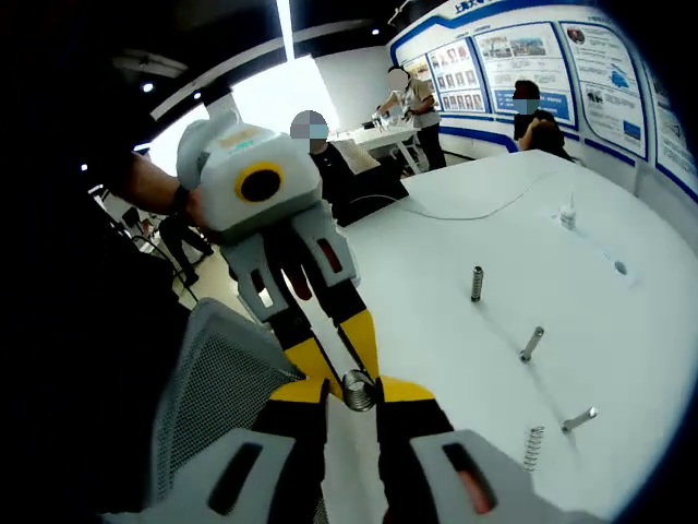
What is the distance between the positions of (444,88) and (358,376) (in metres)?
3.839

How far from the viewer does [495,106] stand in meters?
1.775

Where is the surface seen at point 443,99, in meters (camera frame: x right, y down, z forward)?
(1.380, -2.617, 2.599)

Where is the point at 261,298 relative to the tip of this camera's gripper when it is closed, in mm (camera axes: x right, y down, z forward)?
(-62, -44, 11)

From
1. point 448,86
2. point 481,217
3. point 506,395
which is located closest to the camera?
point 506,395

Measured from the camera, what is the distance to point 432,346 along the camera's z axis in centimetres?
27.1

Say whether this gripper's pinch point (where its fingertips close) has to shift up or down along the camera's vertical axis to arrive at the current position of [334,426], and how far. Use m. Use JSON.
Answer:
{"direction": "down", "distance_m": 0.120}

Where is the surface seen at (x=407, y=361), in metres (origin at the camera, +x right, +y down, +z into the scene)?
(0.068, 0.114, 0.266)

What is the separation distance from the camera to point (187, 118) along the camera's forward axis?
2777 mm

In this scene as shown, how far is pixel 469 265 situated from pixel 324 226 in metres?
0.298

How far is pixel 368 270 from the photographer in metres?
0.429

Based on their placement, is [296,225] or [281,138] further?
[296,225]

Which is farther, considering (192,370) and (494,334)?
(494,334)

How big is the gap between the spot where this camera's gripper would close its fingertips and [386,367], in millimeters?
159

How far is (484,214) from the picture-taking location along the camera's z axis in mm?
455

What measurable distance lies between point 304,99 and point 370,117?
134.4 cm

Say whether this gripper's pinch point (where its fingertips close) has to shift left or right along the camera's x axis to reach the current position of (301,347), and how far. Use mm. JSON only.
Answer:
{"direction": "left", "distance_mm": 34}

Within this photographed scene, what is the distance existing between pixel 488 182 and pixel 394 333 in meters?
0.567

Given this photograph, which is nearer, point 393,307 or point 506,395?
point 506,395

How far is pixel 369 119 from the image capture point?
3.876m

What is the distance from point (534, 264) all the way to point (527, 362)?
189 mm

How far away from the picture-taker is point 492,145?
2.199 metres

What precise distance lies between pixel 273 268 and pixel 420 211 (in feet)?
1.569

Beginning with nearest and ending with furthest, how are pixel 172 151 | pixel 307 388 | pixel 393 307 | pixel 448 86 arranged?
1. pixel 307 388
2. pixel 393 307
3. pixel 448 86
4. pixel 172 151

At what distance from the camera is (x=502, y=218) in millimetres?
423

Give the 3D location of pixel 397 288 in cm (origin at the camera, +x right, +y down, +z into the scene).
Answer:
(7.2, 2.9, 37.0)

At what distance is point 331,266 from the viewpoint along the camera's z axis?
0.478ft
